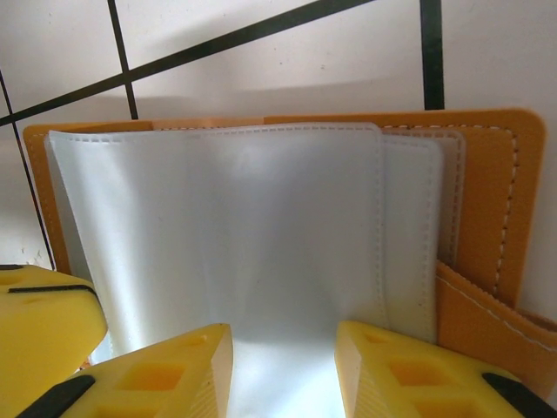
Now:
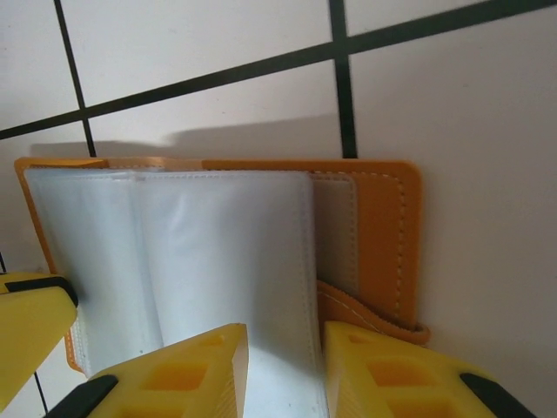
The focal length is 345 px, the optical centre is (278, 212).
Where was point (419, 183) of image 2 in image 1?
[542, 135]
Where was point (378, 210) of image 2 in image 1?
[479, 172]
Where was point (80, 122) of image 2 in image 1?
[122, 87]
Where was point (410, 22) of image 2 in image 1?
out of view
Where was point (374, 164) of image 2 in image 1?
[478, 115]
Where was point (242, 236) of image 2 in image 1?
[307, 204]
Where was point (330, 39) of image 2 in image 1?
out of view
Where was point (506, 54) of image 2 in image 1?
out of view
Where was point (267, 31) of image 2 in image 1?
out of view
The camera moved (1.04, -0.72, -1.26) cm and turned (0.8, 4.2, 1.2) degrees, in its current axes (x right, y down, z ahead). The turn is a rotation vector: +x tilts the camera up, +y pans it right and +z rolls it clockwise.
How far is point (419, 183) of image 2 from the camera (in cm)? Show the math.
In image 1: (542, 135)
Lens distortion: small
Without the rotation = (542, 135) rotated by (-0.8, -4.2, -1.2) degrees = (502, 139)
Shift in x = 502 - 419 = 83 px
Pixels from centre = 502 - 278 = 224 px
Depth = (focal length * move right - pixels from centre * move ahead) / shift = (345 * 1.04 - 224 * (-1.26)) / 83 = (358.8 - (-282.24)) / 83 = 641.04 / 83 = 7.7 cm
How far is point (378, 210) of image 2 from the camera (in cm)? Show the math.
In image 1: (479, 172)
Lens distortion: small
Without the rotation = (479, 172) rotated by (-0.8, -4.2, -1.2) degrees = (445, 175)
Shift in x = 445 - 378 = 67 px
Pixels from centre = 445 - 278 = 167 px
Depth = (focal length * move right - pixels from centre * move ahead) / shift = (345 * 1.04 - 167 * (-1.26)) / 67 = (358.8 - (-210.42)) / 67 = 569.22 / 67 = 8.5 cm
